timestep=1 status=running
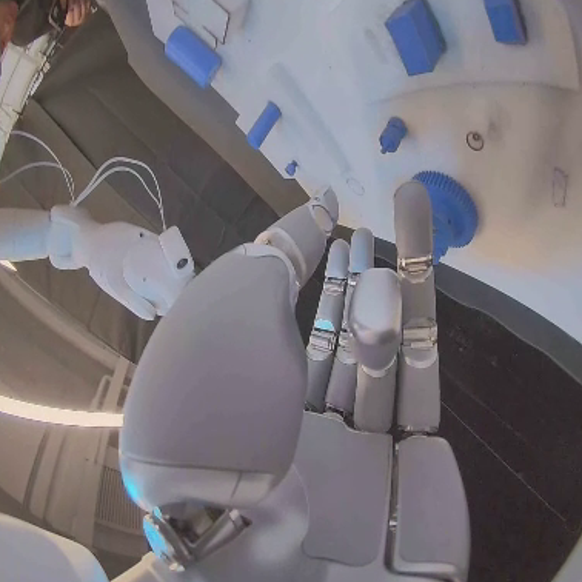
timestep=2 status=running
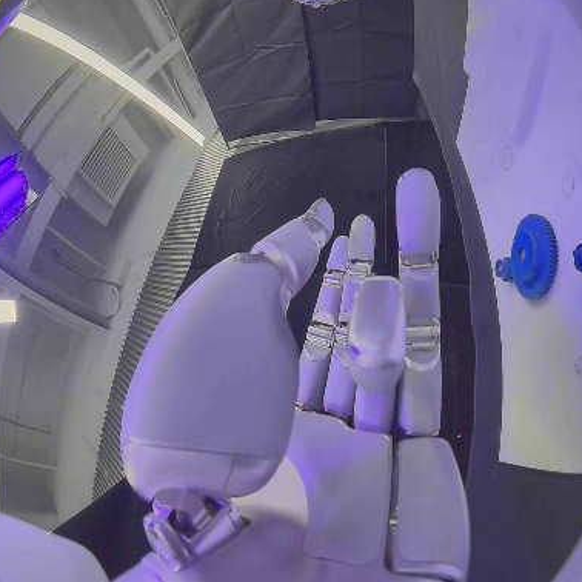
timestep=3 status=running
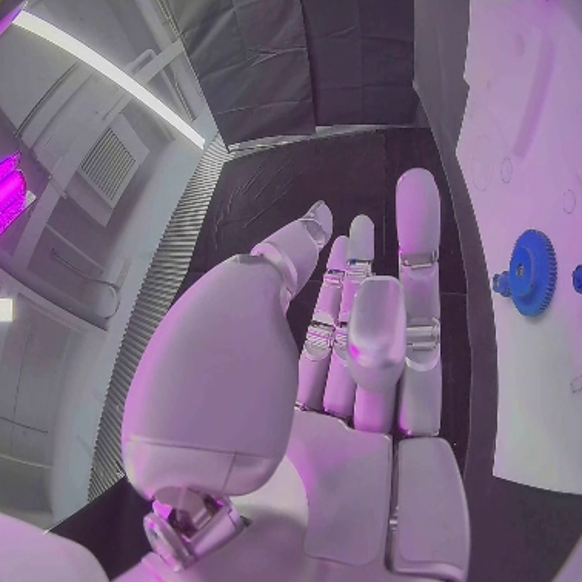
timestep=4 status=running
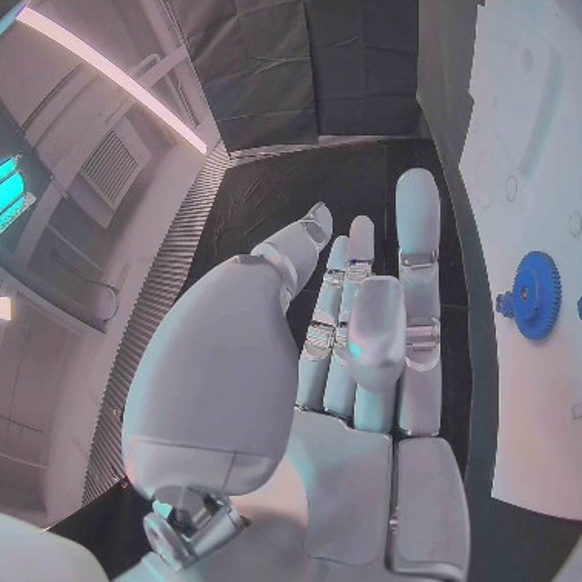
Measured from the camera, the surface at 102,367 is 1047 mm away.
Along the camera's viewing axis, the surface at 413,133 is 1079 mm out.
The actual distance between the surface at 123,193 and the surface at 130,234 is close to 365 mm.
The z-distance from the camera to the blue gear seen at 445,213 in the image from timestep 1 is 116 mm.
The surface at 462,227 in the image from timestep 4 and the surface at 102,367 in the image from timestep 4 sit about 1851 mm from each other.
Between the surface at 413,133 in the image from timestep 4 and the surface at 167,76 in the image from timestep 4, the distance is 2715 mm.
